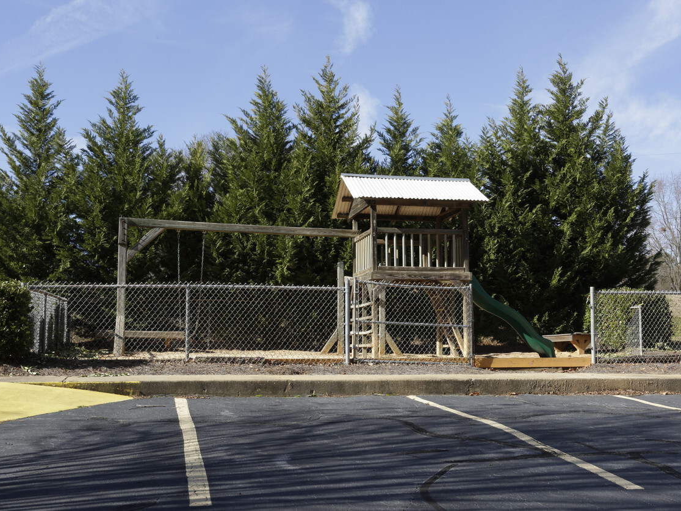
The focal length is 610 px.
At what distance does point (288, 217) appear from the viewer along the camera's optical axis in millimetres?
16273

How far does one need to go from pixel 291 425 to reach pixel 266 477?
5.93ft

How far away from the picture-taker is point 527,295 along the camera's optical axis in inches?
655

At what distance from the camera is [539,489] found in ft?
12.6

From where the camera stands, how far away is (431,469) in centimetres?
429

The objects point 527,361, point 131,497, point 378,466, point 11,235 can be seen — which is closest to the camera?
point 131,497

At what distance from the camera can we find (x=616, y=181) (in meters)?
17.2

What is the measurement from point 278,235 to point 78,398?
8881mm

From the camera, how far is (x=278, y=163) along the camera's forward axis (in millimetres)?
17325

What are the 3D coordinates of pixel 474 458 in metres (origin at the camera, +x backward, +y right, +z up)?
(-4.60, 1.01, -1.54)

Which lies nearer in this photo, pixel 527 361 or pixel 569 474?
pixel 569 474

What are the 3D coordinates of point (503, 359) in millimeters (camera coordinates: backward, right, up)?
(-10887, 2912, -1857)

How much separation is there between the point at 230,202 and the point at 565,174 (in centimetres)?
941

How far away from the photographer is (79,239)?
16.0 meters

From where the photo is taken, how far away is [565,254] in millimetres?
16768

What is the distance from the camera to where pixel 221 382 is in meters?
8.11

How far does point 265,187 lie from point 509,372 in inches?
353

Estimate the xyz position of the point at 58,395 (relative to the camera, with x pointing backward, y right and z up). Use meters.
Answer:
(-7.21, -3.30, -1.64)

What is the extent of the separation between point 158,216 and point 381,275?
660 centimetres

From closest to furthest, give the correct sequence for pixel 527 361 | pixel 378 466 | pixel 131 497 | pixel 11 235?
pixel 131 497 < pixel 378 466 < pixel 527 361 < pixel 11 235

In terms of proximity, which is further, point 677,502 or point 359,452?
point 359,452

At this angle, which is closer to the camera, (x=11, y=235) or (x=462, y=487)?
(x=462, y=487)

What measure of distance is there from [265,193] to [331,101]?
336 centimetres
